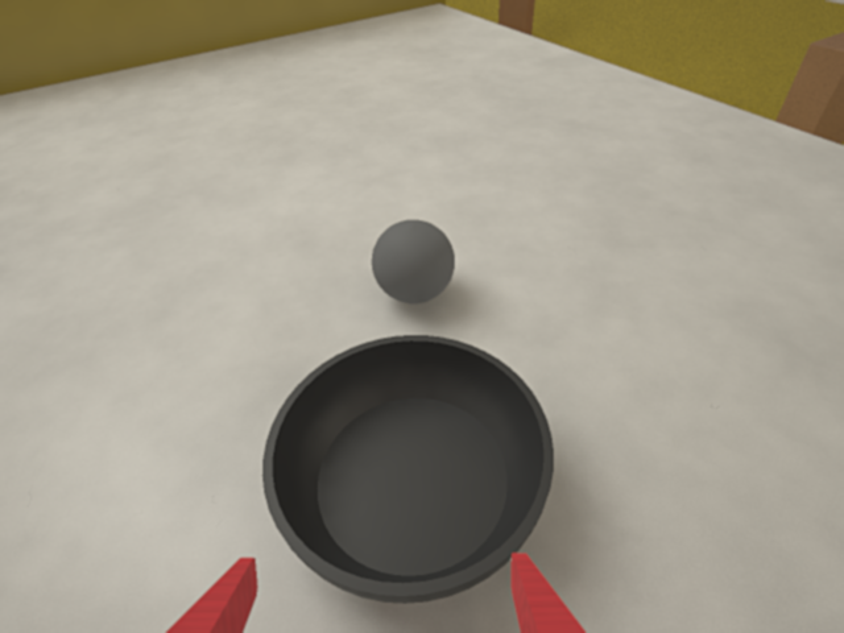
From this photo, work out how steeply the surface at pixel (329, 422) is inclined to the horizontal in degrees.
~53 deg

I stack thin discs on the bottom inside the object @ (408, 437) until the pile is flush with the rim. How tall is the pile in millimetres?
~30 millimeters

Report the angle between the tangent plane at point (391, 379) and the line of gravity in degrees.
~32 deg

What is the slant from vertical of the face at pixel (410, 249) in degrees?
~54 deg

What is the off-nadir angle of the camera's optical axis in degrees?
~46 deg

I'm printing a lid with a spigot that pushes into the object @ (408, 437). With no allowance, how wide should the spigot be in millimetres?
~109 millimeters

